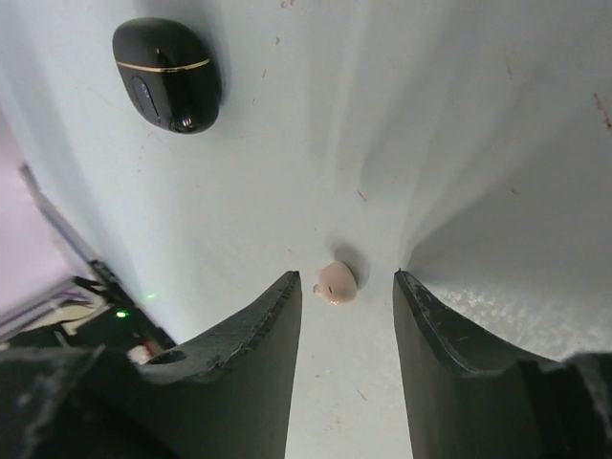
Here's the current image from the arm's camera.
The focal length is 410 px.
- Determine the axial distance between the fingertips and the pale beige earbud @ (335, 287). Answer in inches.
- 0.4 in
